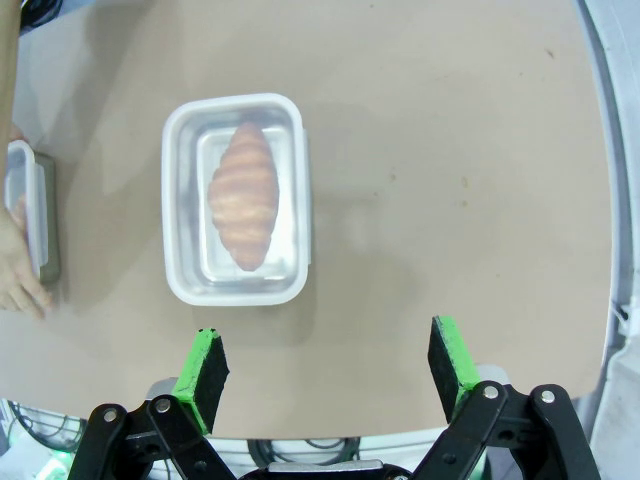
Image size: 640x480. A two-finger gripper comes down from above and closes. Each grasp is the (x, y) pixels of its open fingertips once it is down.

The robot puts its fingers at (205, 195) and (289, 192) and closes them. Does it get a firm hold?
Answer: Yes

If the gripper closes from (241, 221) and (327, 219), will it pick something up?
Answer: No

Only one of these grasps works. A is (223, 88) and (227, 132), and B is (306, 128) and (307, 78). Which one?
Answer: A

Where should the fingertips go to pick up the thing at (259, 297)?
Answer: [[285, 195], [317, 194]]

